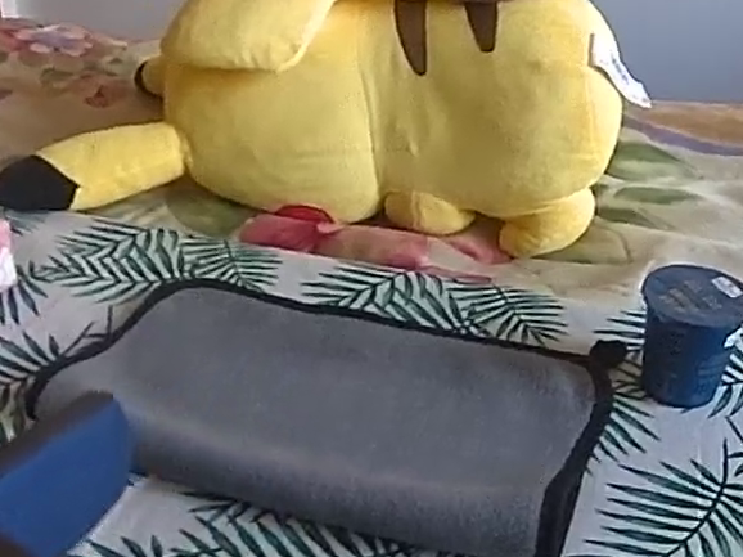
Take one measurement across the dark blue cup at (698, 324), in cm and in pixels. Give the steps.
True size ≈ 8.4 cm
Edges: (698, 265), (698, 405)
Size in pixels = 405 - 265 = 140 px
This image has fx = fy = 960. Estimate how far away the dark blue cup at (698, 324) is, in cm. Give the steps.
Depth = focal length * true size / size in pixels = 960 * 8.4 / 140 = 57.6 cm
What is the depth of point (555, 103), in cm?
71.3
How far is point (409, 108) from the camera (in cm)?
74.5
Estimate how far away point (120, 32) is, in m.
1.989
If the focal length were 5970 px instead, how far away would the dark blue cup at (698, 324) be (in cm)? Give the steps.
Depth = focal length * true size / size in pixels = 5970 * 8.4 / 140 = 358.2 cm
